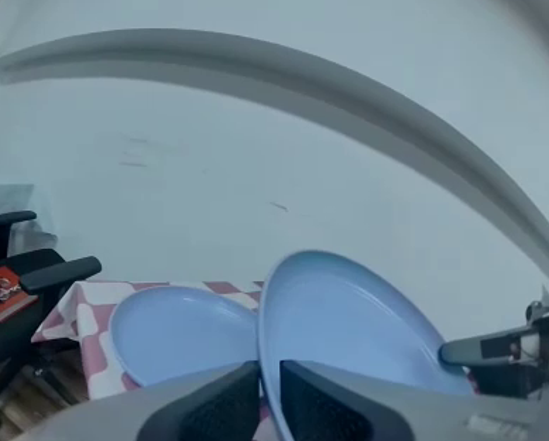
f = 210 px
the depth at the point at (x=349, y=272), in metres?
Depth: 0.211 m.

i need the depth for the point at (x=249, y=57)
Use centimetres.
Approximately 70.9 cm.

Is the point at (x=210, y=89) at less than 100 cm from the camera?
Yes.

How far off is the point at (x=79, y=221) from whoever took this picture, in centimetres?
Estimated at 77.4 cm.

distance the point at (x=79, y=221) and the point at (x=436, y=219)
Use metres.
About 1.577 m, straight-line.

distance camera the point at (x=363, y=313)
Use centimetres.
Roughly 18.6 cm.

